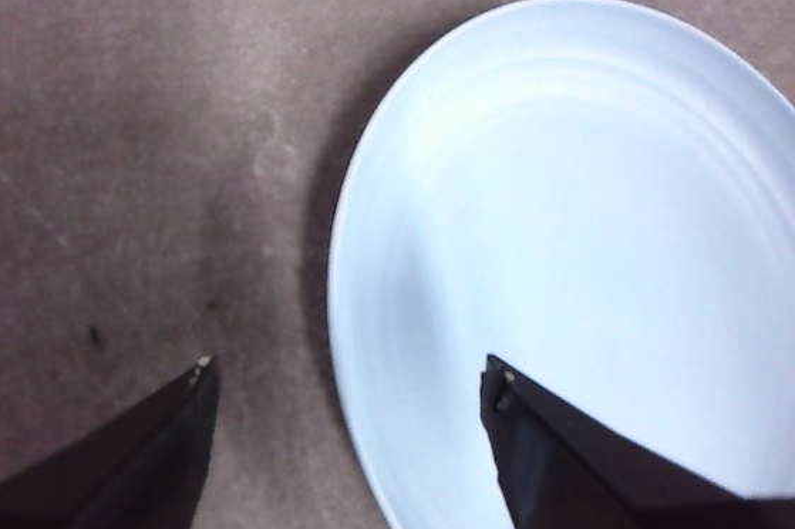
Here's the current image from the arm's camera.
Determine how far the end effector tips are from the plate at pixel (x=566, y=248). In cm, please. about 11.4 cm
